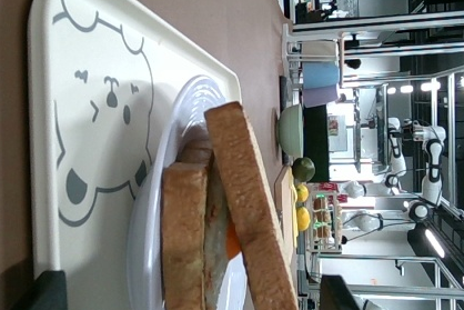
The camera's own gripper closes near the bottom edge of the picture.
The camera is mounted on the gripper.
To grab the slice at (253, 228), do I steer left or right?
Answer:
Right.
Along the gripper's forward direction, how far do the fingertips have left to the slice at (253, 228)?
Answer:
About 3.9 cm.
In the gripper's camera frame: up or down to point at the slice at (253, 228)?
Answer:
Up.
